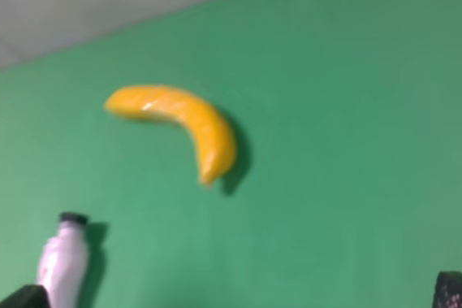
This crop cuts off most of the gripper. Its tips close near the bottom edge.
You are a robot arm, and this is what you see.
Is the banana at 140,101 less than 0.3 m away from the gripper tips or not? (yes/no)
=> no
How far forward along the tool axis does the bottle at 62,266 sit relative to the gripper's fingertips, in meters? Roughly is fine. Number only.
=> 0.27
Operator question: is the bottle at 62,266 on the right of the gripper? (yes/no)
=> no
